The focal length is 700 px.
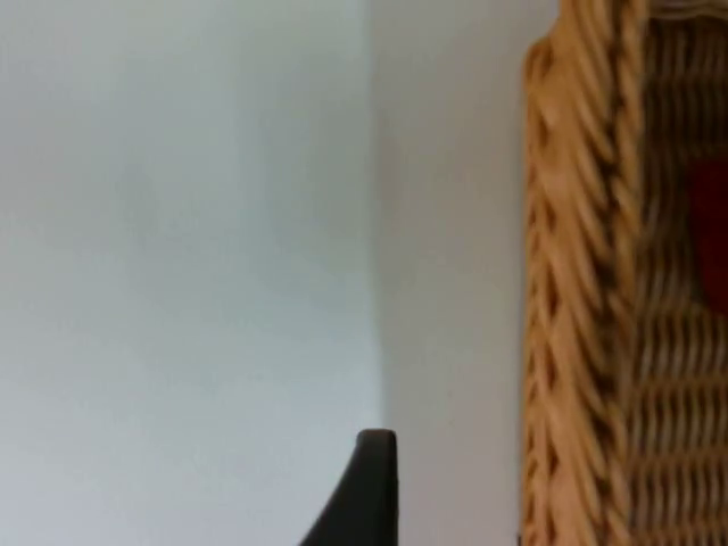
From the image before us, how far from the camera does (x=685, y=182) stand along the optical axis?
0.22 metres

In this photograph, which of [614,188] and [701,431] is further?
[701,431]

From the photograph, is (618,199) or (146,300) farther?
(146,300)

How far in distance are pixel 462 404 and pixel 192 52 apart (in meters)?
0.13

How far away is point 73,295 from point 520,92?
14.6cm

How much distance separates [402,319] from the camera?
21.9 centimetres

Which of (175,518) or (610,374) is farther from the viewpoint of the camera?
(175,518)

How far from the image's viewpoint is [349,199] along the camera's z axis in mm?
210

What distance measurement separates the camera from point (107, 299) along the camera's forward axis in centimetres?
19.5

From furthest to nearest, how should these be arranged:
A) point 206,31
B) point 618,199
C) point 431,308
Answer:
point 431,308 > point 206,31 > point 618,199

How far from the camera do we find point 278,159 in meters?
0.20

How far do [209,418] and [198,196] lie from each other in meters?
0.07

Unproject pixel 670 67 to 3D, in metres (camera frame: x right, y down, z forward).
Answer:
(0.090, -0.065, 0.211)

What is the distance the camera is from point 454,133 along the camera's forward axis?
217 mm

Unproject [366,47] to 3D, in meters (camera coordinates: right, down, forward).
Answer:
(-0.001, -0.070, 0.207)

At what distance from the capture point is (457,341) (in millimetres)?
225

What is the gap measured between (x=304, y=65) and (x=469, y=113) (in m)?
0.05

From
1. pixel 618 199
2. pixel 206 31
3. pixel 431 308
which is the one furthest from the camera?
pixel 431 308

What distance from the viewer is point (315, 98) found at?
8.04 inches

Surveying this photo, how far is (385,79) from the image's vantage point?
8.24 inches

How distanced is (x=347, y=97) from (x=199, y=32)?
45mm

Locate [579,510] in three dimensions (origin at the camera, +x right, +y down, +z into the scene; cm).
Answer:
(5.0, 5.3, 16.7)

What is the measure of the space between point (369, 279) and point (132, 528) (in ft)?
0.33
